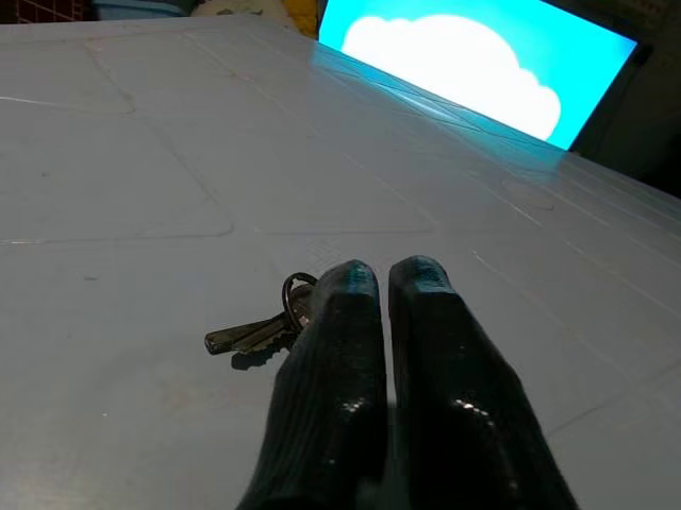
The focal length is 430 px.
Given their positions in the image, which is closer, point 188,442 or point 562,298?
point 188,442

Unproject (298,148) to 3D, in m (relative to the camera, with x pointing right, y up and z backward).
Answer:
(-0.026, 0.063, -0.268)

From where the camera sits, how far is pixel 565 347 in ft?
0.598

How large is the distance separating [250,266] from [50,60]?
0.197m

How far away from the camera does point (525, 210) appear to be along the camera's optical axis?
340 millimetres

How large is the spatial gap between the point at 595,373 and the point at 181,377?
16.1cm

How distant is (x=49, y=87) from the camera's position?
0.214m

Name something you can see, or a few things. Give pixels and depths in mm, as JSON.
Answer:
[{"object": "table", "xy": [129, 159], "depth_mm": 184}]

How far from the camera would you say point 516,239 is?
0.903 ft

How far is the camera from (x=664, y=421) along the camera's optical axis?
16.3 centimetres

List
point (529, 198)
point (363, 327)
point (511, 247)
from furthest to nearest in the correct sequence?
point (529, 198)
point (511, 247)
point (363, 327)

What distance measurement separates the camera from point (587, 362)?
7.06 inches

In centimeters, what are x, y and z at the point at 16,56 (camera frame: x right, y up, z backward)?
(-17.4, 10.3, -23.0)

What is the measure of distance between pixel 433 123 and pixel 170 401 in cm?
46.3

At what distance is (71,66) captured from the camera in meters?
0.247

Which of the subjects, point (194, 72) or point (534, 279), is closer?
point (534, 279)

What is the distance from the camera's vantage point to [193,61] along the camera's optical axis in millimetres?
348

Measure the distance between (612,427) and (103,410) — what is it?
0.159m
